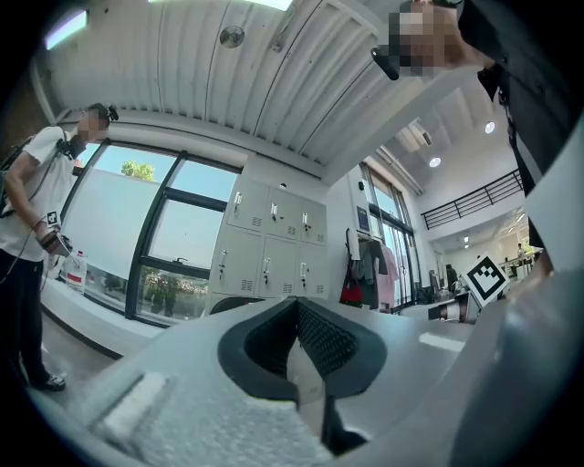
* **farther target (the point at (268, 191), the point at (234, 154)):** the point at (234, 154)
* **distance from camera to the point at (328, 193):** 2.18 metres
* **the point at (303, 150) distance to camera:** 1.92 metres
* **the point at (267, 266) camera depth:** 0.92 metres
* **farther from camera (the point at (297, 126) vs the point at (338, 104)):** the point at (297, 126)
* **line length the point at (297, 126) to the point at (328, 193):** 1.12 metres
